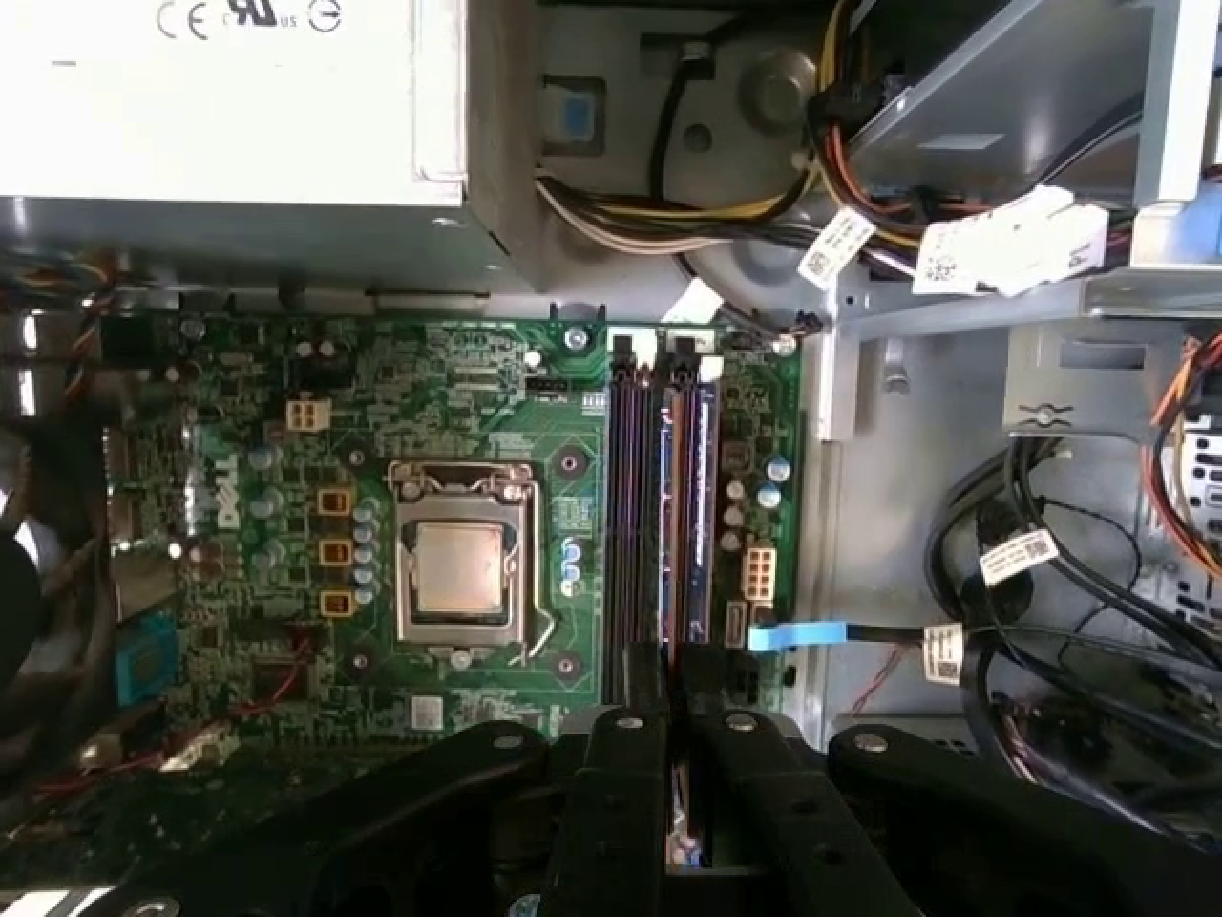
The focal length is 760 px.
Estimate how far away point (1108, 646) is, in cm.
28.5
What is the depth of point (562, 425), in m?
0.265
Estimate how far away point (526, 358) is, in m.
0.257
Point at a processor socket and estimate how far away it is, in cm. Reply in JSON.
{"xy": [464, 514], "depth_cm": 26.5}
